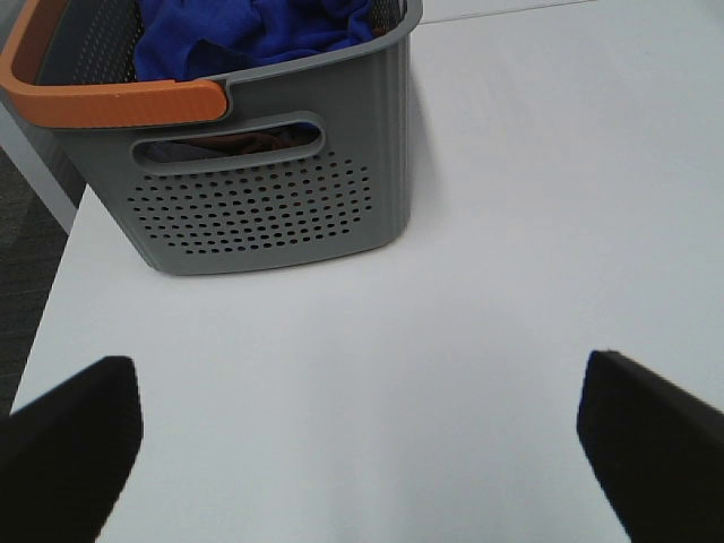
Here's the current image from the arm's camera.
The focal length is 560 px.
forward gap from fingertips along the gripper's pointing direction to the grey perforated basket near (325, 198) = 288 millimetres
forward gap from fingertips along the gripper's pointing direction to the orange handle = 217 millimetres
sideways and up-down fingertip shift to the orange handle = left by 112 millimetres; up by 37 millimetres
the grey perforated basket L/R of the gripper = left
